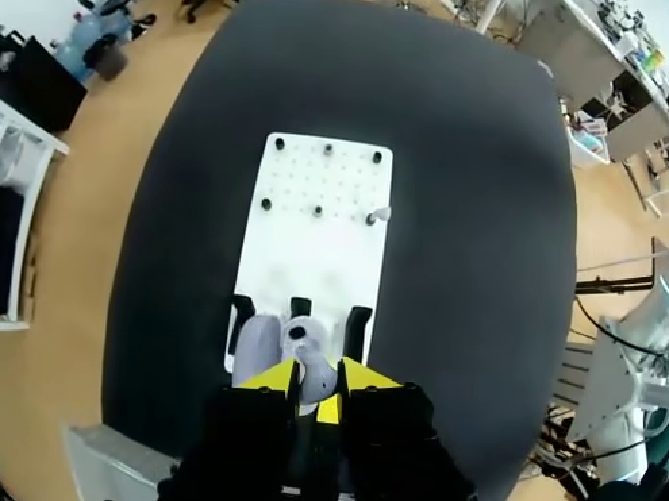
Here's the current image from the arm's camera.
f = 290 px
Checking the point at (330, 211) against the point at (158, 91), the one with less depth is the point at (330, 211).
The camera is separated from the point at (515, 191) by 35.1 cm.
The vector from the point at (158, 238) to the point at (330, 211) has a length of 22.3 cm.
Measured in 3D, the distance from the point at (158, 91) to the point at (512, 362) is 182.6 cm.
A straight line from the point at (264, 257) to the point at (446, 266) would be 21.5 cm long.
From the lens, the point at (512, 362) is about 31.3 cm away.
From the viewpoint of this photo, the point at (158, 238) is 31.9 cm away.
